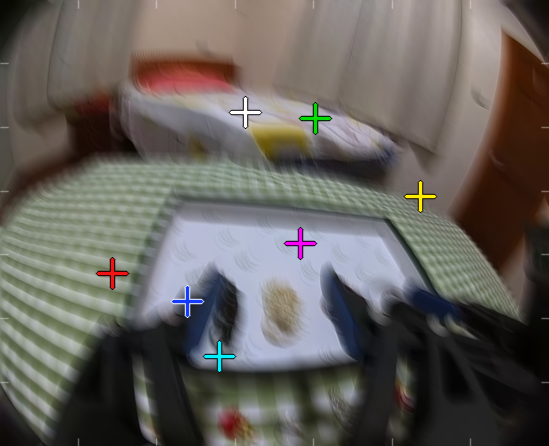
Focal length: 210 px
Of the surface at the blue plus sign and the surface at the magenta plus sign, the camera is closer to the surface at the blue plus sign.
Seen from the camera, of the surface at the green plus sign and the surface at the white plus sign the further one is the surface at the green plus sign.
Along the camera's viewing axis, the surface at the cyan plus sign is 146 millimetres out.
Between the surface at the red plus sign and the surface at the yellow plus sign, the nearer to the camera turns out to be the surface at the red plus sign.
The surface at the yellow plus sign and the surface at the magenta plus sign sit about 1646 millimetres from each other.
